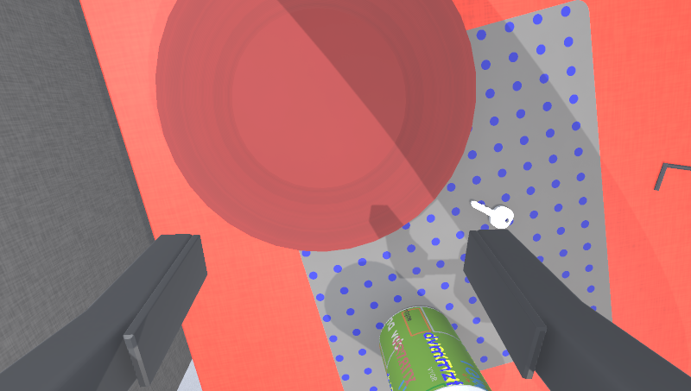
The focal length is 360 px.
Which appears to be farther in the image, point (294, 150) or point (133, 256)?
point (133, 256)

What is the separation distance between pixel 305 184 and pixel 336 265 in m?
0.083

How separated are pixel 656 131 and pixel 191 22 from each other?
40.1 centimetres

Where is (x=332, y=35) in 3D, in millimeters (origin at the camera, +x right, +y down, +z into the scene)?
(-10, -124, 285)

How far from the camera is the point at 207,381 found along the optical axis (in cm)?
35.6

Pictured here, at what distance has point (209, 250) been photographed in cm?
32.3

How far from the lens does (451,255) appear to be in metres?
0.343

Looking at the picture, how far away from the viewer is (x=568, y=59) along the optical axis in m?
0.308

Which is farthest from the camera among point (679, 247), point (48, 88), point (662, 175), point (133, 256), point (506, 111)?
point (133, 256)

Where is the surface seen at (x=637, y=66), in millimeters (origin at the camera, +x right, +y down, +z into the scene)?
(248, -110, 315)

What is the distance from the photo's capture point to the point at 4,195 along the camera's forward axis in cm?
41.3

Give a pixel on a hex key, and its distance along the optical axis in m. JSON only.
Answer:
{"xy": [675, 167], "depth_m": 0.337}

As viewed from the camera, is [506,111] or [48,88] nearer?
[506,111]

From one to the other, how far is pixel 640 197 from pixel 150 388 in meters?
0.760

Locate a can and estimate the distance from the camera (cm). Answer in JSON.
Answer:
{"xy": [430, 362], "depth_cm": 27.5}

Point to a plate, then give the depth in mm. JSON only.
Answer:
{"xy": [316, 109], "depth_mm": 297}

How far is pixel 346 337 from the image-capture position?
35.6cm

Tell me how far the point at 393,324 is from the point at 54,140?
1.715 ft

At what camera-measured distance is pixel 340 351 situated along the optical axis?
0.359 meters

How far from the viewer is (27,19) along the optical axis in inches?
19.55
